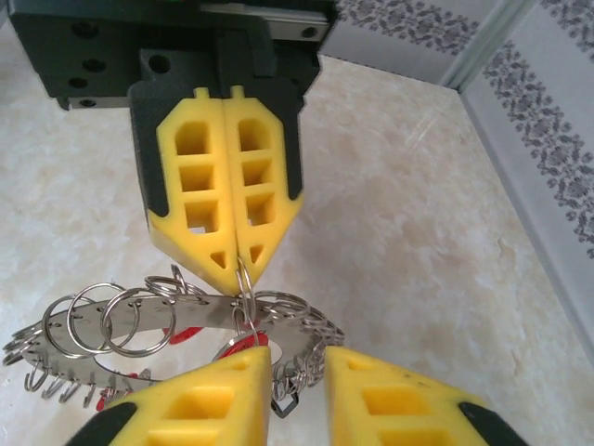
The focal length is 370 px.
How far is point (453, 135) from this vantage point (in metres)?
0.611

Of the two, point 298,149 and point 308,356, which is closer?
point 298,149

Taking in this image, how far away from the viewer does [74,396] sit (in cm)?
25.8

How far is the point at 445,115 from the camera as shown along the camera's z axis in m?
0.639

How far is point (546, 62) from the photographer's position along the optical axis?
0.577 meters

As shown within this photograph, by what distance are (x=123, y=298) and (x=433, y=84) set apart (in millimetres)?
719

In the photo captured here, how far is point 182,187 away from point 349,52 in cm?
67.0

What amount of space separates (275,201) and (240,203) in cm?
1.2

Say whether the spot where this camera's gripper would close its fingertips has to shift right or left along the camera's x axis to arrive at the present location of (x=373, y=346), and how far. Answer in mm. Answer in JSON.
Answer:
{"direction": "right", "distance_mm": 74}

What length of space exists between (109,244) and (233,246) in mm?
257

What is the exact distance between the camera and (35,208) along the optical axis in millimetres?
323

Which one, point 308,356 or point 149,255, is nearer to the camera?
point 308,356

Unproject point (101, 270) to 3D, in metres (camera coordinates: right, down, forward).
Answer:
(-0.168, 0.038, 0.312)

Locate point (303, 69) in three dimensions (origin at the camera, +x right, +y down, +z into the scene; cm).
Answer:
(0.2, -6.5, 15.1)

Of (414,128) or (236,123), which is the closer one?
(236,123)

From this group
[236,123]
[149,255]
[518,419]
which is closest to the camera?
[236,123]

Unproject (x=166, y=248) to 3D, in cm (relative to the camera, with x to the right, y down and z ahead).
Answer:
(-4.3, 0.7, 12.0)

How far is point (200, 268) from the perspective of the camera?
0.117 m

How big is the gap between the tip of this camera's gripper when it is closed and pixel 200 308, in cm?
4.6

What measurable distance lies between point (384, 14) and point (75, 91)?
0.650m

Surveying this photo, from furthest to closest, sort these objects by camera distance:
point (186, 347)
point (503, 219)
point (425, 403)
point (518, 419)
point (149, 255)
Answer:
point (503, 219) → point (518, 419) → point (149, 255) → point (186, 347) → point (425, 403)

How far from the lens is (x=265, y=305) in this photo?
0.436 feet

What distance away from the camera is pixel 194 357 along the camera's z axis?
298 mm

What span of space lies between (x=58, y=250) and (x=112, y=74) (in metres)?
0.248

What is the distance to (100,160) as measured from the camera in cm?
37.1

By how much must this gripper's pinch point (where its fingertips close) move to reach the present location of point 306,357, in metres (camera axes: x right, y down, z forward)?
(0.004, 0.021, 0.065)

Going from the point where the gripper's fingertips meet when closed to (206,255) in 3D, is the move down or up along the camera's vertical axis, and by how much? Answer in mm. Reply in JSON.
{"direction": "up", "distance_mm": 27}
